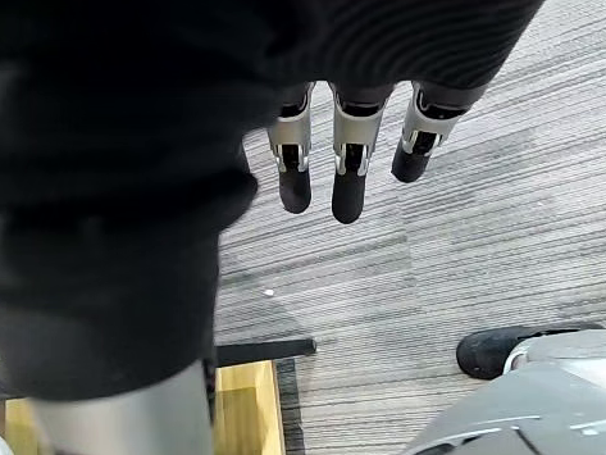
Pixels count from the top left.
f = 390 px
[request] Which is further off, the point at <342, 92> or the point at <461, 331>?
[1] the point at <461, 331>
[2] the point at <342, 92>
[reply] 1
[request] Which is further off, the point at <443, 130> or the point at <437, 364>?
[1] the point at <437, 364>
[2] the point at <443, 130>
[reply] 1
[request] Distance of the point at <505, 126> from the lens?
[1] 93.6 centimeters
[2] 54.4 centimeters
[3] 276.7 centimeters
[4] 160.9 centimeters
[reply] 2
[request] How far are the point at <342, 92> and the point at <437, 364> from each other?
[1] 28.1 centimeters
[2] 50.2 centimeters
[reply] 2
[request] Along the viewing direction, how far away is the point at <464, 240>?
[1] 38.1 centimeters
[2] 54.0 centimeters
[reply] 2
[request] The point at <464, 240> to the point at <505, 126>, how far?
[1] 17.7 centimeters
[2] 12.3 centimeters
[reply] 1
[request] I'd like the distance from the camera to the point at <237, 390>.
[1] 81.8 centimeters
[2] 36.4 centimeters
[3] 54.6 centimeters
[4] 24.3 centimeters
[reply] 3
